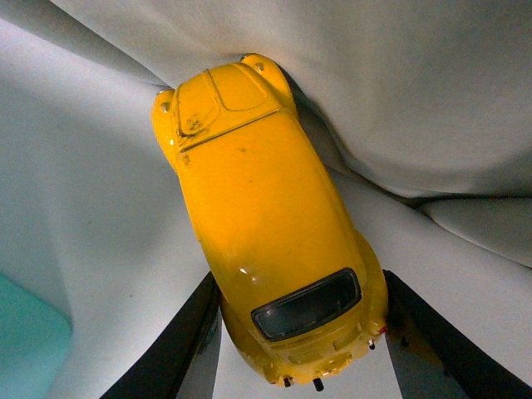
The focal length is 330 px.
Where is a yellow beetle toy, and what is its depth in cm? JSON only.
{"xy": [267, 241], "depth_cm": 7.3}
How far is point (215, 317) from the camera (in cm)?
8.3
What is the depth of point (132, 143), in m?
0.150
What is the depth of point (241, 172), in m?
0.077
